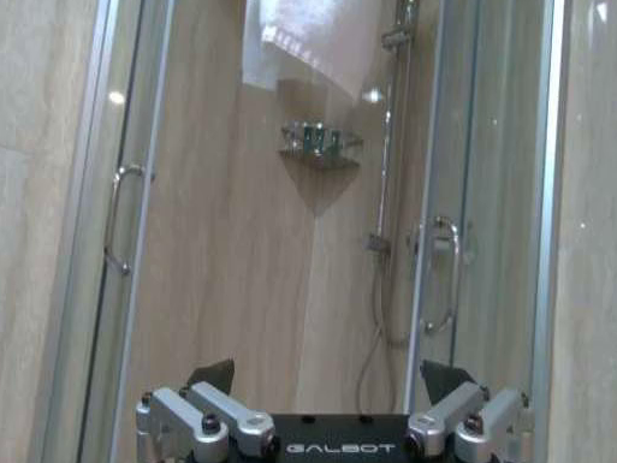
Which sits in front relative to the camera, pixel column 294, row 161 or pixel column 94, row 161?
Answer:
Pixel column 94, row 161
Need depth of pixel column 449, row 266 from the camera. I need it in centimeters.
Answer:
65.7cm
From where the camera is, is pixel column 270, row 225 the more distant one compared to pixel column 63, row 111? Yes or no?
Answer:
Yes
